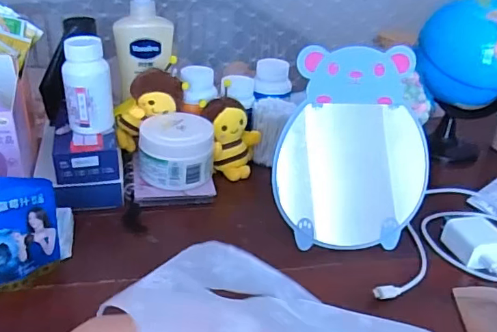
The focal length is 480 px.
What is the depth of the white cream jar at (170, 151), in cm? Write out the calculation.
Edge pixels: (175, 112), (175, 191)
Physical size: about 9.4 cm
Size in the image = 191 - 112 = 79 px
Depth = focal length * physical size / size in the image = 480 * 9.4 / 79 = 57.1 cm
